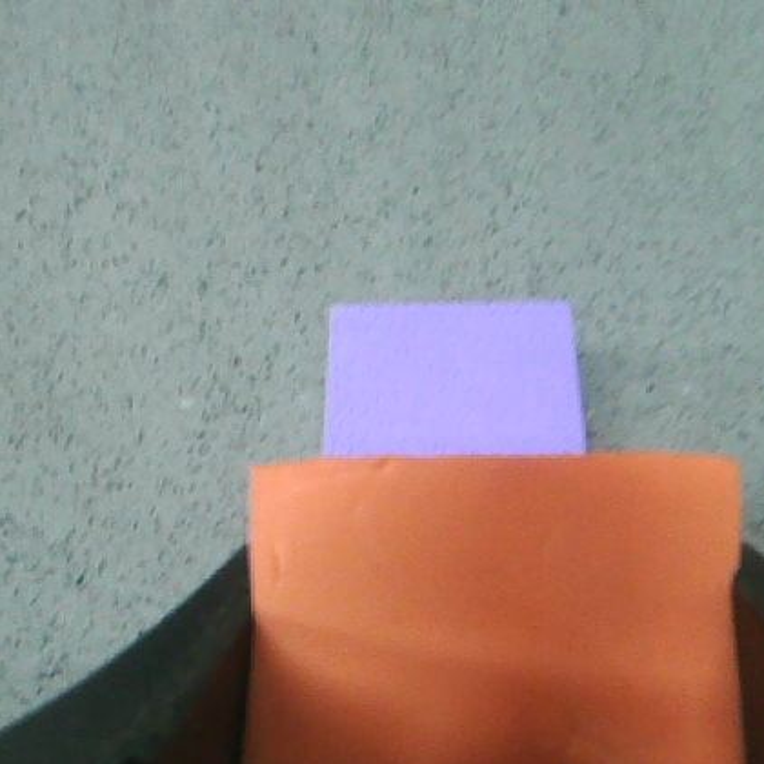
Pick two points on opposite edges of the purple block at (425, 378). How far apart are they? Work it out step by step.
Real size ≈ 5.9 cm
Edge pixels: (327, 380), (576, 377)
Size in the image = sqrt((576 - 327)^2 + (380 - 377)^2) = 249 px
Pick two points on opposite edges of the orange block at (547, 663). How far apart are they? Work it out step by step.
Real size ≈ 5.4 cm
Edge pixels: (253, 663), (735, 663)
Size in the image = 735 - 253 = 482 px
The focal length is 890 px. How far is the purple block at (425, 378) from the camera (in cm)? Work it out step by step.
Distance = focal length * real size / size in the image = 890 * 5.9 / 249 = 21.1 cm
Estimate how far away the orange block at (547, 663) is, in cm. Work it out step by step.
Distance = focal length * real size / size in the image = 890 * 5.4 / 482 = 10.0 cm
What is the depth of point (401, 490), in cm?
10.1
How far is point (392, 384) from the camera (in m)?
0.211
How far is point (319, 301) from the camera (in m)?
0.293
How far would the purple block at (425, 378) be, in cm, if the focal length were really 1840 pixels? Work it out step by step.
Distance = focal length * real size / size in the image = 1840 * 5.9 / 249 = 43.6 cm
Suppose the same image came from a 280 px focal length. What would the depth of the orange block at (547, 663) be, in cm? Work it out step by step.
Distance = focal length * real size / size in the image = 280 * 5.4 / 482 = 3.1 cm
